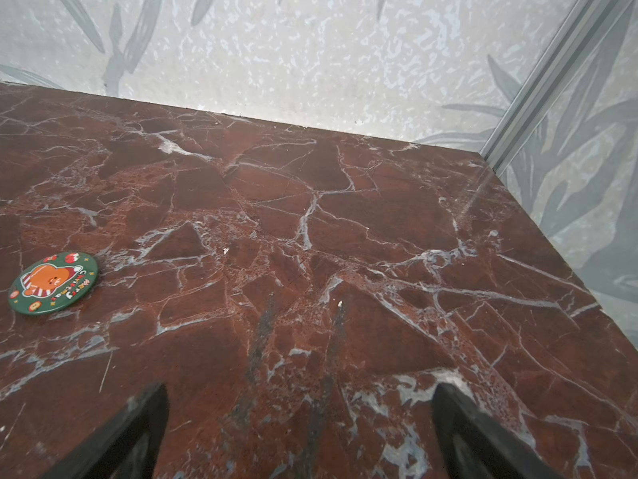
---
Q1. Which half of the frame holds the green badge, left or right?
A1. left

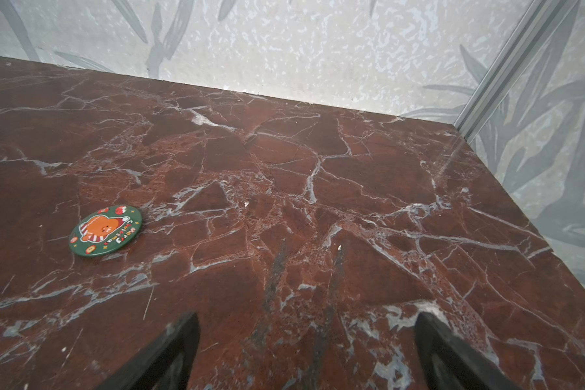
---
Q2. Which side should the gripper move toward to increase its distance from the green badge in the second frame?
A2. right

